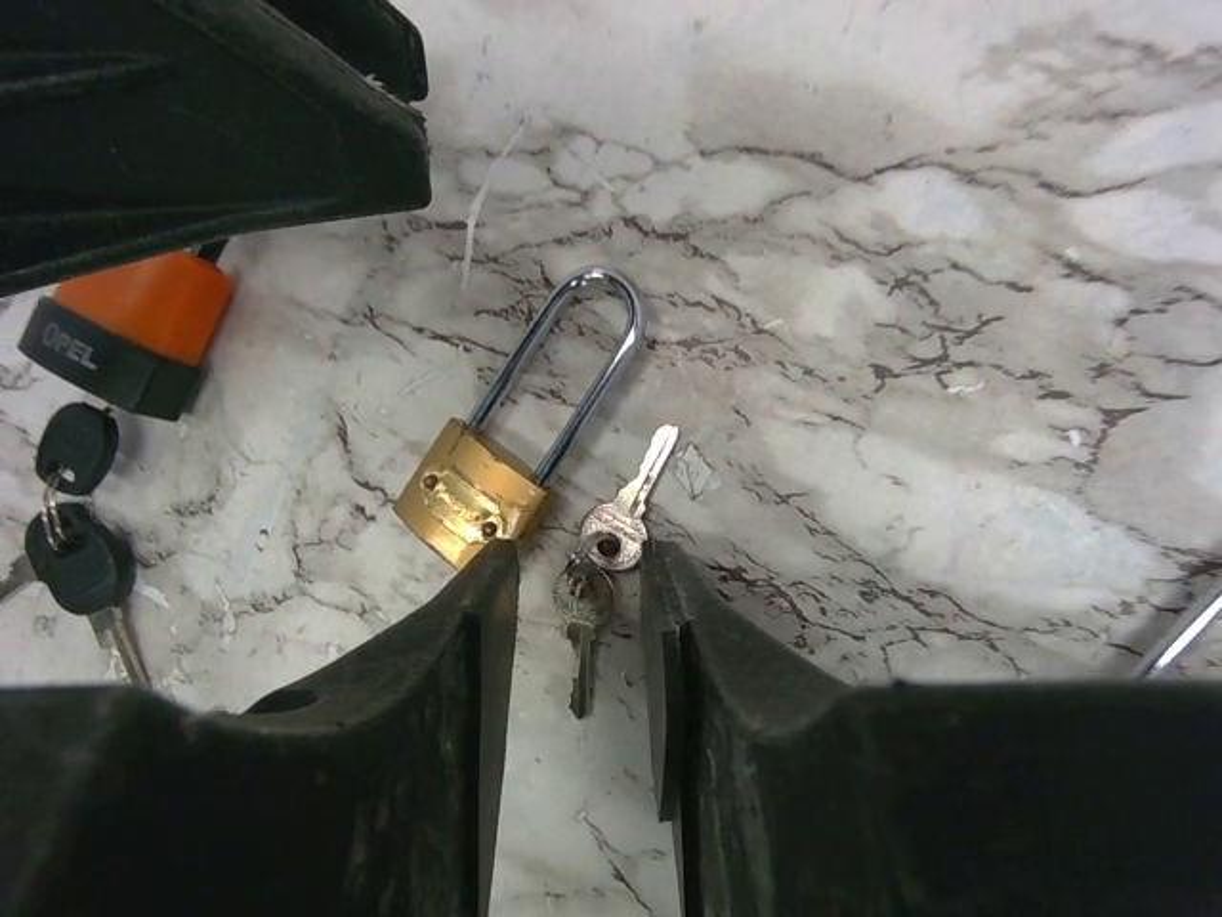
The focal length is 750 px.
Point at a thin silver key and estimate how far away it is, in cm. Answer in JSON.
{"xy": [583, 591], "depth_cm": 16.4}
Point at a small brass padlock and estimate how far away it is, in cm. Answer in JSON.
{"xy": [472, 495], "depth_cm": 16.4}
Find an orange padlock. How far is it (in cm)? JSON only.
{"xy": [125, 333], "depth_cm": 18.5}
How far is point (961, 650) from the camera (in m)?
0.143
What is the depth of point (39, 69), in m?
0.088
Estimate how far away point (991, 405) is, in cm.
14.4
